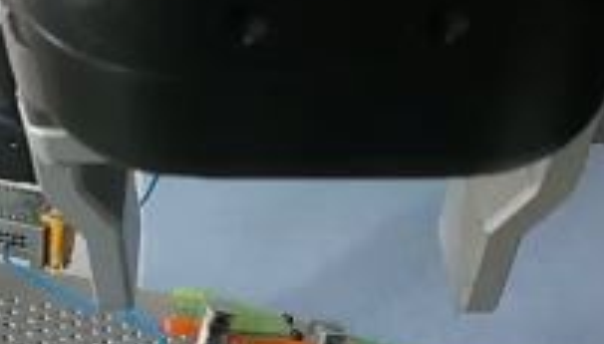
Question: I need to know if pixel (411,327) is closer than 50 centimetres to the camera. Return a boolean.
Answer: False

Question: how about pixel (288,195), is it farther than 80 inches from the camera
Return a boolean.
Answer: False

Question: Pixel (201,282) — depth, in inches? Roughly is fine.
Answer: The depth of pixel (201,282) is 28 inches.

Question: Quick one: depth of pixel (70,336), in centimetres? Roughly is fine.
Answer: Measured from the camera, pixel (70,336) is 54 centimetres away.

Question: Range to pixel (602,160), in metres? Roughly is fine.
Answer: The distance from the camera to pixel (602,160) is 1.15 metres.

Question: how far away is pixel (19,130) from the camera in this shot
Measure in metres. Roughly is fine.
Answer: The depth of pixel (19,130) is 0.40 metres.

